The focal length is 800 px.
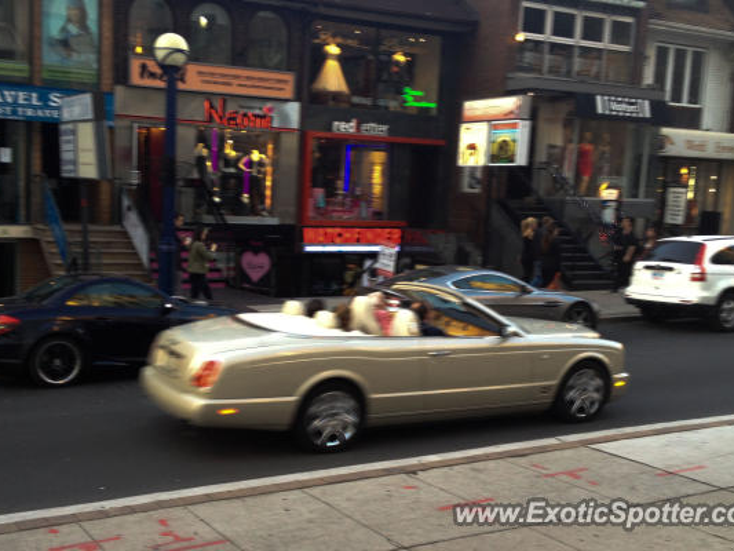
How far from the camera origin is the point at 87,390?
31.1ft

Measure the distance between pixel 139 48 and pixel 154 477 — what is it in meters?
14.9

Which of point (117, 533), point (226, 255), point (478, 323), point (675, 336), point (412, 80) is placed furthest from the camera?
point (412, 80)

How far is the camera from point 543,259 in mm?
17343

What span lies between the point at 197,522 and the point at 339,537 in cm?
96

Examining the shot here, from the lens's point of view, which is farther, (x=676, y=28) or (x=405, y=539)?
(x=676, y=28)

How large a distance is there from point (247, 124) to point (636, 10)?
12.5m

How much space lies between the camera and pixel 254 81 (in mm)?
20367

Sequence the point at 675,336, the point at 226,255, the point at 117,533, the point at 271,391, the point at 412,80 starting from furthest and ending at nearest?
the point at 412,80 > the point at 226,255 > the point at 675,336 > the point at 271,391 > the point at 117,533

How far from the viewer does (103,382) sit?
392 inches

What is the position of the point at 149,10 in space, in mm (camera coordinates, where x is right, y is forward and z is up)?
(-5306, 19302, 6464)

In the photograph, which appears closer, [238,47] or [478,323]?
[478,323]

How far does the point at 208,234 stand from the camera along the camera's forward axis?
19.3 meters

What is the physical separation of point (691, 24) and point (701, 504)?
80.3ft

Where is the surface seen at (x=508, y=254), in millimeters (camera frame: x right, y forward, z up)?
(3919, 22160, 591)

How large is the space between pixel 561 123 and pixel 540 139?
29.7 inches

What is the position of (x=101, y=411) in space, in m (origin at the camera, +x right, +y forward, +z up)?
(-2.87, 8.54, -1.46)

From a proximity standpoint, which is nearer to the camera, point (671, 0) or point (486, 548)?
point (486, 548)

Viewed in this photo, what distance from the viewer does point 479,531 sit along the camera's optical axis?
5.39 m

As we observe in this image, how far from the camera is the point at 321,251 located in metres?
20.7

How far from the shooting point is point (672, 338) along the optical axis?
14.7m

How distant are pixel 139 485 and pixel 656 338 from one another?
36.3ft

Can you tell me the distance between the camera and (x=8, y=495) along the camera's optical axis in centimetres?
591
